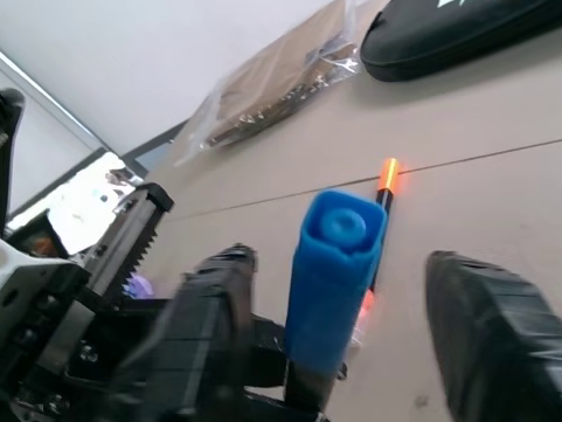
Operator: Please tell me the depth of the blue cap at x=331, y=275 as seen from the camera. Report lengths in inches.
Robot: Depth: 3.5 inches.
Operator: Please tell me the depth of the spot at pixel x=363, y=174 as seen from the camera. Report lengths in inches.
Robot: Depth: 14.0 inches.
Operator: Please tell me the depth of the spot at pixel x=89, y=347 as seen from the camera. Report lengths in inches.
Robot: Depth: 5.5 inches.
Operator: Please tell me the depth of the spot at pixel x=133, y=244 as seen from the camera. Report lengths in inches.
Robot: Depth: 6.3 inches.
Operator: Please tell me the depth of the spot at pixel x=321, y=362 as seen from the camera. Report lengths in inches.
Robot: Depth: 4.3 inches.
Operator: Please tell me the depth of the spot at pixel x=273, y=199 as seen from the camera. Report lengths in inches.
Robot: Depth: 17.0 inches.
